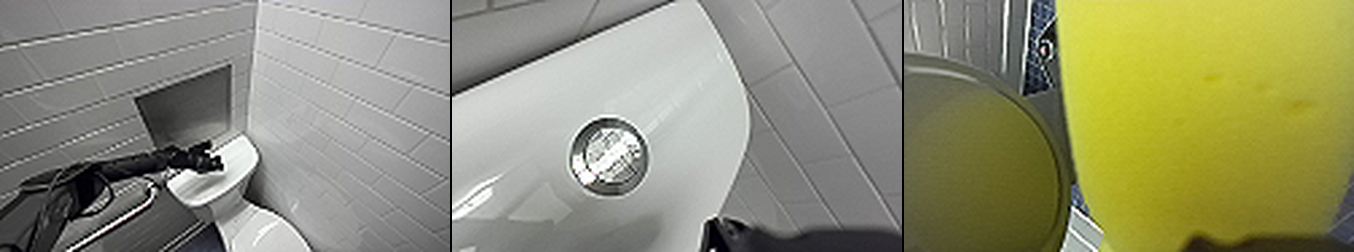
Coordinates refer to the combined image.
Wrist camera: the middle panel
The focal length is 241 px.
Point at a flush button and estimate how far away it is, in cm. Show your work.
Location: (608, 156)
Endpoints: (571, 156), (646, 156)
Apparent size = 646 - 571 = 75 px
Actual size: about 5.5 cm
Distance from the camera = focal length * actual size / apparent size = 241 * 5.5 / 75 = 17.7 cm
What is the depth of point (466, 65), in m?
0.139
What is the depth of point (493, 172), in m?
0.135
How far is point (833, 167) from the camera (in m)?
0.355
